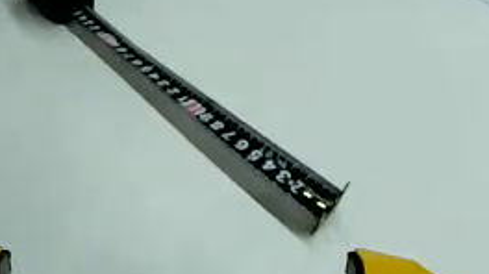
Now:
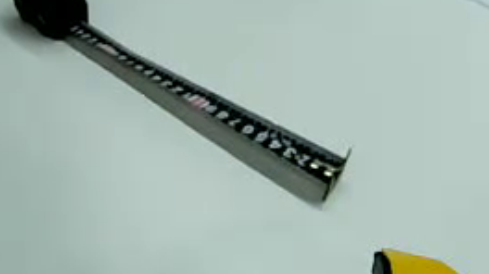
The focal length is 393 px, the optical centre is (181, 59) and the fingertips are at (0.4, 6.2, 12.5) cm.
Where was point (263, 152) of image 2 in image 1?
[255, 173]
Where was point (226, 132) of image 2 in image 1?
[219, 145]
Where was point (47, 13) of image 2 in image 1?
out of view
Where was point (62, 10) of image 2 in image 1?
out of view
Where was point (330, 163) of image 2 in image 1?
[325, 194]
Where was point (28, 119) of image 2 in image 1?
[19, 109]
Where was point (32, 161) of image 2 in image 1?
[17, 155]
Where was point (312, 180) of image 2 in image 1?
[302, 211]
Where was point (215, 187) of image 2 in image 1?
[200, 206]
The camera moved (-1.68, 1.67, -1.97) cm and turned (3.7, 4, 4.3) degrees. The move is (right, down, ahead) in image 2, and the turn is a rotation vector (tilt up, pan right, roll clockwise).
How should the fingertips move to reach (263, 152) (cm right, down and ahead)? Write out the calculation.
Same point in image 1: (255, 173)
Lens distortion: small
With the camera's turn undone = (255, 173) rotated by (-3.7, -4, -4.3) degrees = (237, 195)
Shift in y = 195 - 152 = 43 px
Pixels from centre = 195 - 59 = 136 px
Depth = (focal length · move down - pixels from centre · move ahead) / shift = (393 · 1.67 - 136 · (-1.97)) / 43 = (656.31 - (-267.92)) / 43 = 924.23 / 43 = 21.5 cm
Right of the camera ≈ 4.7 cm
Down from the camera ≈ 5.3 cm
Offset = (right, down, depth) - fingertips = (4.7, 5.3, 21.5) - (0.4, 6.2, 12.5) = (4.3, -0.9, 9.0) cm
Between the fingers? no
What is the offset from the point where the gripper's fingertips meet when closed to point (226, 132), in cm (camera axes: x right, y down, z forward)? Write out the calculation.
Same point in image 1: (219, 145)
Lens distortion: small
With the camera's turn undone = (219, 145) rotated by (-3.7, -4, -4.3) degrees = (199, 169)
Shift in y = 169 - 132 = 37 px
Pixels from centre = 169 - 59 = 110 px
Depth = (focal length · move down - pixels from centre · move ahead) / shift = (393 · 1.67 - 110 · (-1.97)) / 37 = (656.31 - (-216.7)) / 37 = 873.01 / 37 = 23.6 cm
Right of the camera ≈ 2.8 cm
Down from the camera ≈ 4.5 cm
Offset = (right, down, depth) - fingertips = (2.8, 4.5, 23.6) - (0.4, 6.2, 12.5) = (2.4, -1.7, 11.1) cm
Between the fingers? no
